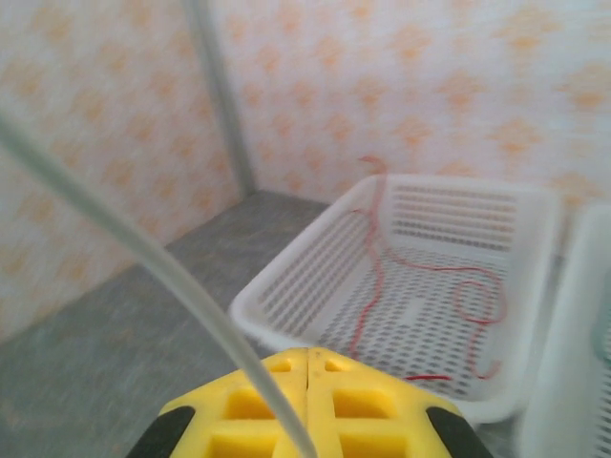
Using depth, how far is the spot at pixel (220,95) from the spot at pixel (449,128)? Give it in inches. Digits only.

19.3

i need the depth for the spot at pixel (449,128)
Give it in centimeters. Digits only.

52.5

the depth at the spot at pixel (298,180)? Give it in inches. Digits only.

31.3

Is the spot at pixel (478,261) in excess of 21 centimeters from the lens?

yes

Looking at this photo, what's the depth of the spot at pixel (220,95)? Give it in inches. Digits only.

31.1

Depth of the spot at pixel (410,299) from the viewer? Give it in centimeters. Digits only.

47.6

